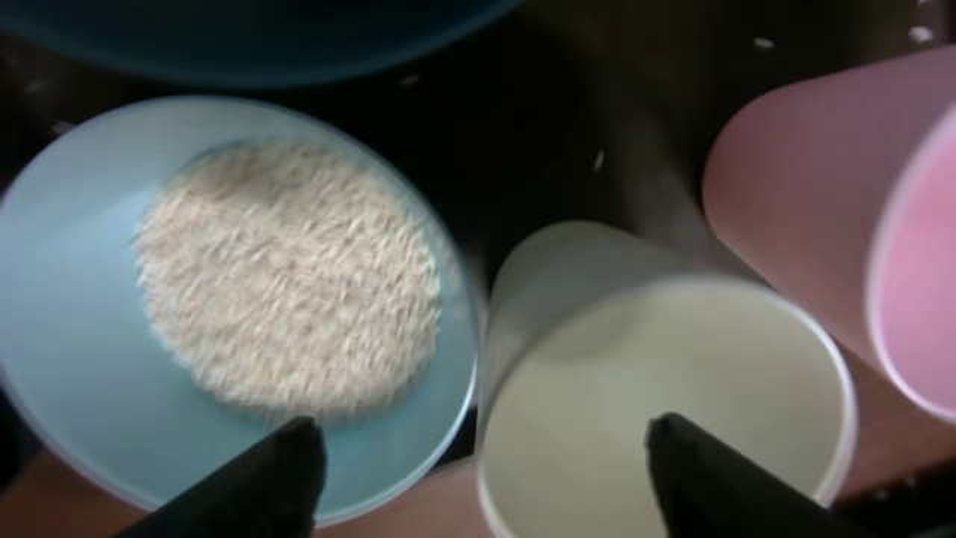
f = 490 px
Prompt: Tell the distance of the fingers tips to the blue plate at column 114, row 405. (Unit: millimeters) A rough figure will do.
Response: 115 millimeters

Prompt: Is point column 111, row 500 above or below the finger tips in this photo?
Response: below

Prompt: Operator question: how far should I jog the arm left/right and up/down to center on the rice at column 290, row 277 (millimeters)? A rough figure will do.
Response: left 60 millimeters; up 3 millimeters

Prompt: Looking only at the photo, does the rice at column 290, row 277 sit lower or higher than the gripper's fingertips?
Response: higher

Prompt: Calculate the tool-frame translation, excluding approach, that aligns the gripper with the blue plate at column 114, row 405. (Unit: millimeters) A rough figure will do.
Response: left 106 millimeters; down 25 millimeters

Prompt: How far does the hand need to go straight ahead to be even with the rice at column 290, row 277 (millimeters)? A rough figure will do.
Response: 66 millimeters

